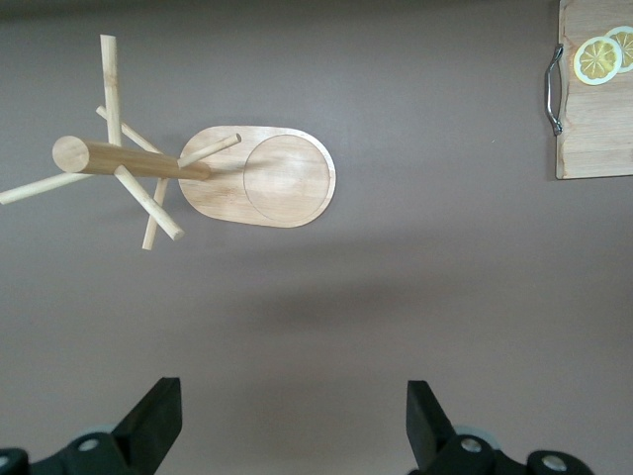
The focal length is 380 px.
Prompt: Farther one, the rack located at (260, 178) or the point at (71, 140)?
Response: The rack located at (260, 178)

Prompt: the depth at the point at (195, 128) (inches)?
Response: About 20.9 inches

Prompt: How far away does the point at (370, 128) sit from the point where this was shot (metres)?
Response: About 0.529 metres

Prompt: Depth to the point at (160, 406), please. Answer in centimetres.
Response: About 13.0 centimetres

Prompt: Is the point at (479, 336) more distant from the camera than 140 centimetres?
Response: No

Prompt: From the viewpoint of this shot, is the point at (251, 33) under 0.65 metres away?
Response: Yes

